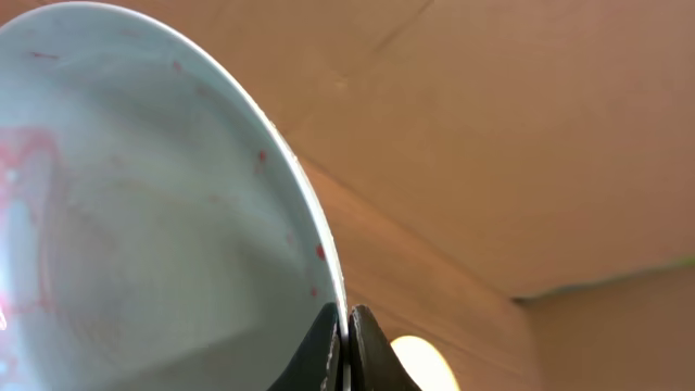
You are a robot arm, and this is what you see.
Work out how far the point at [488, 218] is from the camera's viewpoint. Measure in centimeters.
58.9 cm.
I need the actual distance from the point at [577, 243] to the point at [179, 305], not the on-screen one. Measure in centimeters.
69.5 cm.
Find the difference in distance from the camera, the point at [225, 49] versus the point at [197, 86]. Measure in centimeters.
28.7 cm.
Estimate the distance from the camera to the point at [577, 243]. Measure in centimeters.
62.4 cm.
Order the point at [493, 252] and the point at [179, 305] by distance to the camera: which is closest?
The point at [179, 305].
